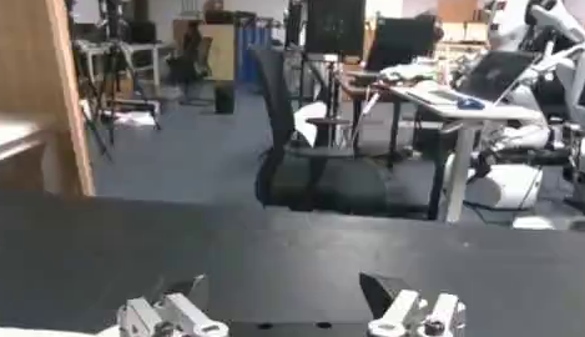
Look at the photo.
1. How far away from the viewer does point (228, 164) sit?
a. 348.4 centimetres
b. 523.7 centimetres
a.
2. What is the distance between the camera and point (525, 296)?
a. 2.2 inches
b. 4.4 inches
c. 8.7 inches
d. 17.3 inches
d.
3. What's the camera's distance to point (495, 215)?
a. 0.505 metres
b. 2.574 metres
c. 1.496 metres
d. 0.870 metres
b.
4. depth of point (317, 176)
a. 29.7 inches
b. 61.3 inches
b.
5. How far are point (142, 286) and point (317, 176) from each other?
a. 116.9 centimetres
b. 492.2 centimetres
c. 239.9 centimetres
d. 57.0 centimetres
a.
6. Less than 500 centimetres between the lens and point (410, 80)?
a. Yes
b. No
a.
